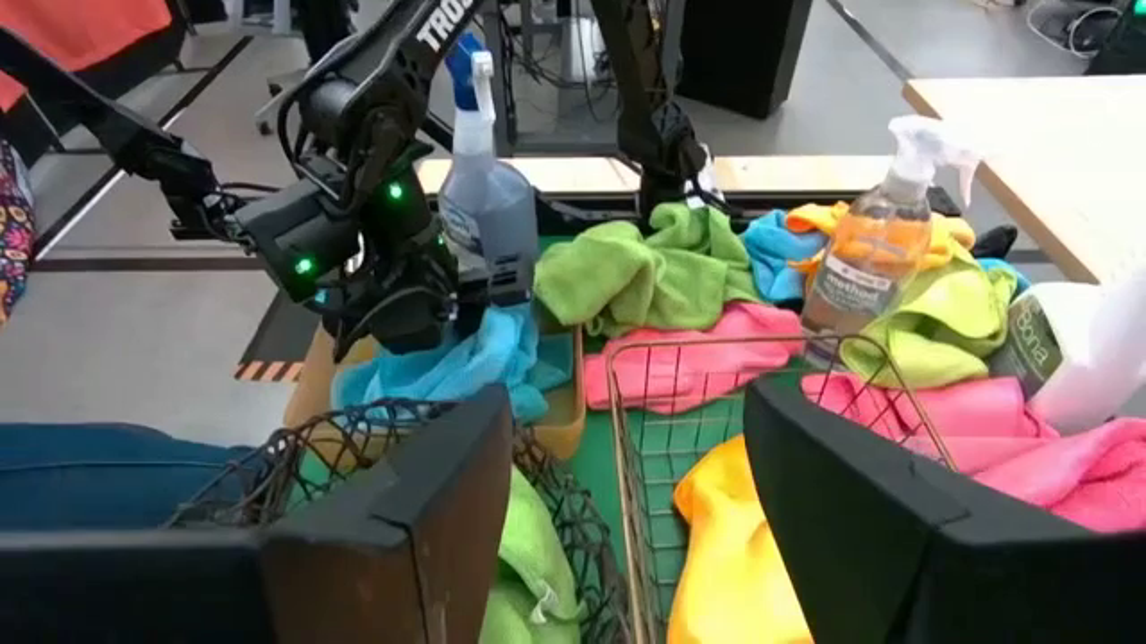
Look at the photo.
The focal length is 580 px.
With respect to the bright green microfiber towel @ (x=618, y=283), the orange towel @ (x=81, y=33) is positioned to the left in the frame.
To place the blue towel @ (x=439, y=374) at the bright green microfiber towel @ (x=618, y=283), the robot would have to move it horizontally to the right in the image.
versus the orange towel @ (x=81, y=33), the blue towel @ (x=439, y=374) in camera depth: closer
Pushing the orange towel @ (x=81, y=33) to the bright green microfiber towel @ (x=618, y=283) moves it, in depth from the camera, closer
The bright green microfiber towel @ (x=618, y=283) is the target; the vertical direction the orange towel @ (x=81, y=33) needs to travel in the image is down.
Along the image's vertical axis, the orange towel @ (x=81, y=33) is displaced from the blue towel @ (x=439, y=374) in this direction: up.
